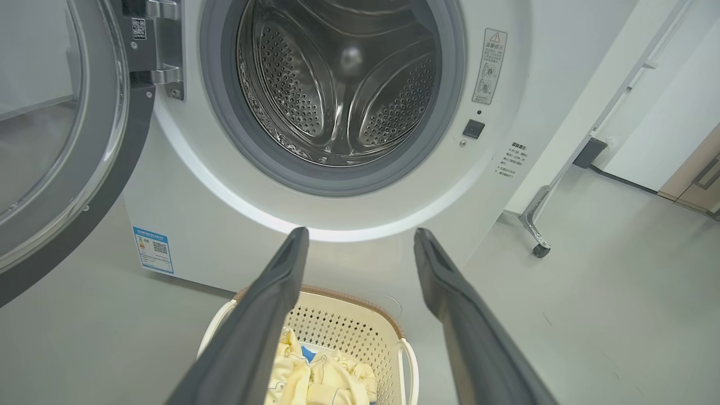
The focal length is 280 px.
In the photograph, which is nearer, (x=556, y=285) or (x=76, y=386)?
(x=76, y=386)

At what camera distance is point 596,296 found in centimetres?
96.2

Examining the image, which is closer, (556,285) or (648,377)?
(648,377)

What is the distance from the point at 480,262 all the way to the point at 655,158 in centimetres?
314.3

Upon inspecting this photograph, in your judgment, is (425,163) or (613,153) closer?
(425,163)

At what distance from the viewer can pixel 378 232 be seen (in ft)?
1.503

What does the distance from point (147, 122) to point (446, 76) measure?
369 mm

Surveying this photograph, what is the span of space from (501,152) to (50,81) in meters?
0.470

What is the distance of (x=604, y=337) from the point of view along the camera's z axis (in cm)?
80.2

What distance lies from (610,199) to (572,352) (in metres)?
1.979

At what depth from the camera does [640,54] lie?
33.66 inches

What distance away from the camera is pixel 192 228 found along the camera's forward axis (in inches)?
18.64

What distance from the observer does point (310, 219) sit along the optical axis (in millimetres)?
468

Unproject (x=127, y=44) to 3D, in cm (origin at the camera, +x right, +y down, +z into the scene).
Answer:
(-24.7, -16.2, 28.6)

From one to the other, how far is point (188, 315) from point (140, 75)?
1.395 feet

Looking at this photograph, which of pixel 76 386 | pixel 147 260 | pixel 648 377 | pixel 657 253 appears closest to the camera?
pixel 76 386

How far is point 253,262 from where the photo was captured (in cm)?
50.6

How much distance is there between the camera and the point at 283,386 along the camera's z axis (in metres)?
0.393

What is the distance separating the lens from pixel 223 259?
1.665 feet

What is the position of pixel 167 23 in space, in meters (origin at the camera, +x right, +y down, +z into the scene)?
(-0.217, -0.196, 0.306)

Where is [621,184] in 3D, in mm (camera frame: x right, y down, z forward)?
(2582, -109, 2644)

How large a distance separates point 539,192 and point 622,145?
2583 mm

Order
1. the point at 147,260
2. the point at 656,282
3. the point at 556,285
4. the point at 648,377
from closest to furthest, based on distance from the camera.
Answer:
the point at 147,260 < the point at 648,377 < the point at 556,285 < the point at 656,282
